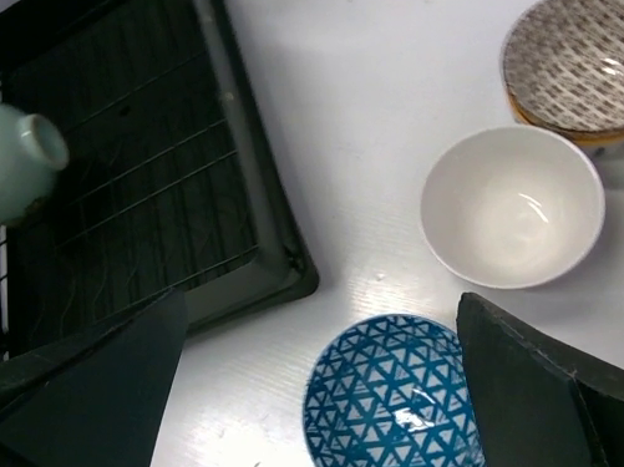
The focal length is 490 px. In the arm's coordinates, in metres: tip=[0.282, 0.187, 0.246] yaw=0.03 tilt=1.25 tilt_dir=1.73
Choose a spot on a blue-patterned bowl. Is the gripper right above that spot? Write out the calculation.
Blue-patterned bowl: at (391, 435)
Where the gripper would land: (437, 368)
Offset right in the picture ≈ -0.034 m
Offset up in the picture ≈ -0.043 m
Picture right, in the arm's axes = (cos(yaw), sin(yaw)) = (cos(0.03), sin(0.03)) = (1.000, 0.030)
Picture up, in the arm's axes = (-sin(yaw), cos(yaw)) = (-0.030, 1.000)
Move = offset right * picture right + offset up * picture up = -0.034 * (1.000, 0.030) + (-0.043) * (-0.030, 1.000) = (-0.033, -0.044) m
Goal = tip + move = (0.282, 0.187) + (-0.033, -0.044) = (0.249, 0.143) m
Length of the move = sqrt((-0.033)^2 + (-0.044)^2) = 0.055 m
Lined up (within 0.02 m)? 0.055 >= 0.02, so no
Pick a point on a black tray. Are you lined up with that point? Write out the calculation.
Black tray: at (170, 196)
Where the gripper would land: (437, 368)
Offset right in the picture ≈ -0.240 m
Offset up in the picture ≈ 0.166 m
Picture right, in the arm's axes = (cos(yaw), sin(yaw)) = (cos(0.03), sin(0.03)) = (1.000, 0.030)
Picture up, in the arm's axes = (-sin(yaw), cos(yaw)) = (-0.030, 1.000)
Move = offset right * picture right + offset up * picture up = -0.240 * (1.000, 0.030) + 0.166 * (-0.030, 1.000) = (-0.245, 0.159) m
Goal = tip + move = (0.282, 0.187) + (-0.245, 0.159) = (0.037, 0.346) m
Length of the move = sqrt((-0.245)^2 + 0.159^2) = 0.292 m
Lined up (within 0.02 m)? 0.292 >= 0.02, so no
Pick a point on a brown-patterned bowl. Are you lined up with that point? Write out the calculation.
Brown-patterned bowl: at (602, 55)
Where the gripper would land: (437, 368)
Offset right in the picture ≈ 0.139 m
Offset up in the picture ≈ 0.225 m
Picture right, in the arm's axes = (cos(yaw), sin(yaw)) = (cos(0.03), sin(0.03)) = (1.000, 0.030)
Picture up, in the arm's axes = (-sin(yaw), cos(yaw)) = (-0.030, 1.000)
Move = offset right * picture right + offset up * picture up = 0.139 * (1.000, 0.030) + 0.225 * (-0.030, 1.000) = (0.132, 0.229) m
Goal = tip + move = (0.282, 0.187) + (0.132, 0.229) = (0.414, 0.416) m
Length of the move = sqrt(0.132^2 + 0.229^2) = 0.264 m
Lined up (within 0.02 m)? 0.264 >= 0.02, so no
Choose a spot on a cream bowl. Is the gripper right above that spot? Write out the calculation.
Cream bowl: at (513, 202)
Where the gripper would land: (437, 368)
Offset right in the picture ≈ 0.063 m
Offset up in the picture ≈ 0.121 m
Picture right, in the arm's axes = (cos(yaw), sin(yaw)) = (cos(0.03), sin(0.03)) = (1.000, 0.030)
Picture up, in the arm's axes = (-sin(yaw), cos(yaw)) = (-0.030, 1.000)
Move = offset right * picture right + offset up * picture up = 0.063 * (1.000, 0.030) + 0.121 * (-0.030, 1.000) = (0.059, 0.123) m
Goal = tip + move = (0.282, 0.187) + (0.059, 0.123) = (0.341, 0.310) m
Length of the move = sqrt(0.059^2 + 0.123^2) = 0.136 m
Lined up (within 0.02 m)? 0.136 >= 0.02, so no
